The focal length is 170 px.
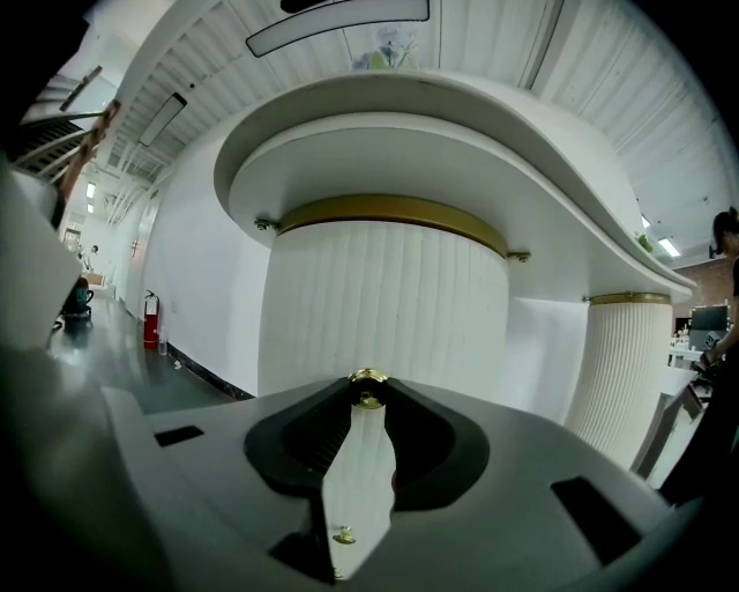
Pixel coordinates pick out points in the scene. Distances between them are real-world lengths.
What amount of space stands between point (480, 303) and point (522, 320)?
69.6cm

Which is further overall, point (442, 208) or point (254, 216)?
point (254, 216)

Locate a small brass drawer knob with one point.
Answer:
(367, 378)

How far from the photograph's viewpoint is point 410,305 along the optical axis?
122mm

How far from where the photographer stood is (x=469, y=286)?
134 mm

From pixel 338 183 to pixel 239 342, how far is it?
0.989m

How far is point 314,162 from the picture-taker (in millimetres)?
108

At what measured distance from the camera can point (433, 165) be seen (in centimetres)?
10.0

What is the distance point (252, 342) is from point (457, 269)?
948mm

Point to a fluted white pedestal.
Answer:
[380, 302]

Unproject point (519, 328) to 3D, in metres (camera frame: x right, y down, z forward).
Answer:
(0.607, 0.145, 0.577)

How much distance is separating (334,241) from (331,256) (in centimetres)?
1.6

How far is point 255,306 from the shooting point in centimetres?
77.2

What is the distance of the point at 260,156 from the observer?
10.0cm

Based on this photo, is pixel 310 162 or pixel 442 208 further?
pixel 442 208

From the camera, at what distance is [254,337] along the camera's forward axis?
0.763 metres

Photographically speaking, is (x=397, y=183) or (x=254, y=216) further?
(x=254, y=216)

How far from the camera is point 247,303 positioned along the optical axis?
2.571ft

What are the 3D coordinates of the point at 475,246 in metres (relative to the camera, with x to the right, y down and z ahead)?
(0.095, -0.042, 0.141)
